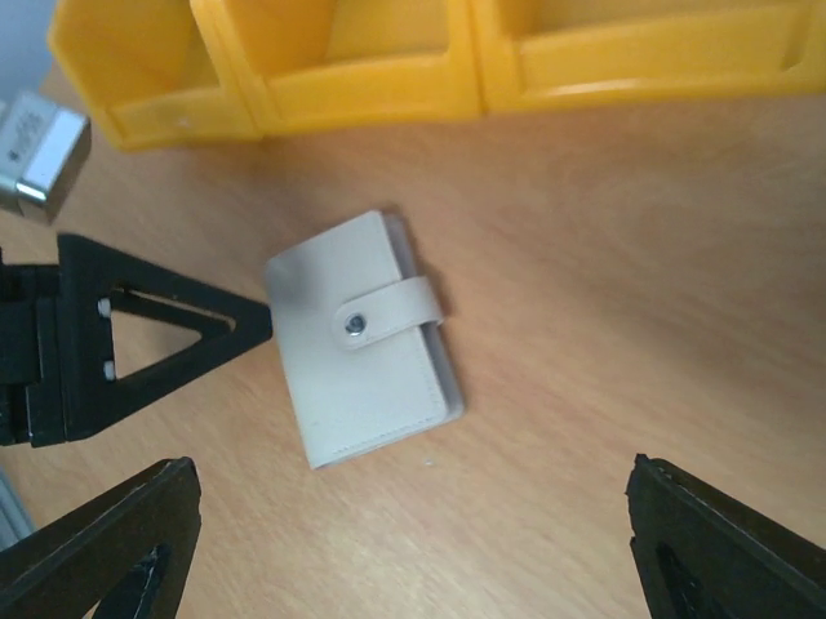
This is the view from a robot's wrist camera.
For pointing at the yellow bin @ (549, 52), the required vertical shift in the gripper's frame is up.
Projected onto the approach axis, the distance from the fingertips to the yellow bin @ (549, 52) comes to 13.9 centimeters.
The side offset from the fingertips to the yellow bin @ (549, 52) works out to 5.0 centimeters to the right.
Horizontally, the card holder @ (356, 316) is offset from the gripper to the left.
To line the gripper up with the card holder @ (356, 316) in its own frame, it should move 2.5 centimeters to the left and 3.0 centimeters down.
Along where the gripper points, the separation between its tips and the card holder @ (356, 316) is 12.8 centimeters.
